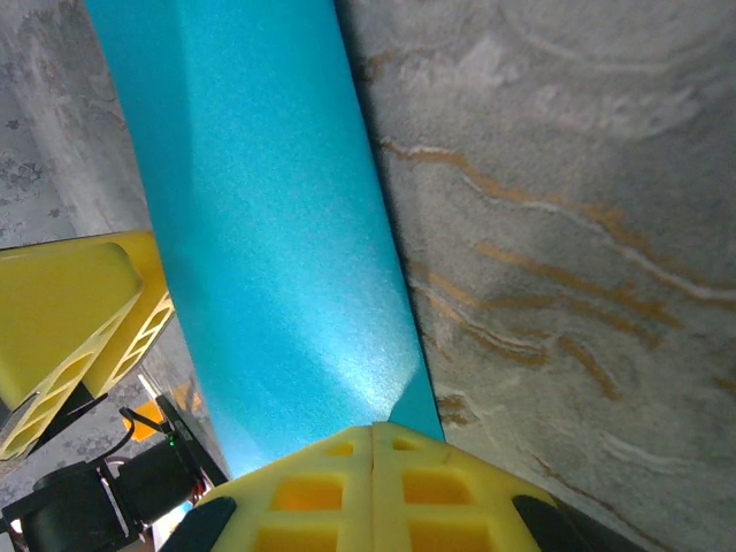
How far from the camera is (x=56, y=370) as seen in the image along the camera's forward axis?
104mm

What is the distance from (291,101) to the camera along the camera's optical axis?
0.230 ft

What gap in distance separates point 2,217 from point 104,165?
0.456 meters

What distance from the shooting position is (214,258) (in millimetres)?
119

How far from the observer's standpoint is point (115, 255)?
11.6cm

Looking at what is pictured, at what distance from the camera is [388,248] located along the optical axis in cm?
6.8

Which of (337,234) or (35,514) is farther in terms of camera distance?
(35,514)

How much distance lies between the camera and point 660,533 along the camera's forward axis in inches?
2.01

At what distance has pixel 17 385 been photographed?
0.099m

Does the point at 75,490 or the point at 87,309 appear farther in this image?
the point at 75,490

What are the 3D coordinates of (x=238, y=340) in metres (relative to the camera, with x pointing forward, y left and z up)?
(0.131, 0.038, -0.019)

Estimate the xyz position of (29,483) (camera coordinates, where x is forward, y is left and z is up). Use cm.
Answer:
(63.6, 48.6, -29.6)

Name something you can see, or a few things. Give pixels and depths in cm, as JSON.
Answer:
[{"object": "paper", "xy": [266, 230], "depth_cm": 9.2}]

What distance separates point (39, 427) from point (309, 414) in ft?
0.248

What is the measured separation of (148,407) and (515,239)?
64.3cm

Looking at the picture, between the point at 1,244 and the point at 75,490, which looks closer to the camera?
the point at 75,490

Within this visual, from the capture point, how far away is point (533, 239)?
0.161 feet

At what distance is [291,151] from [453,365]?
4.4 centimetres
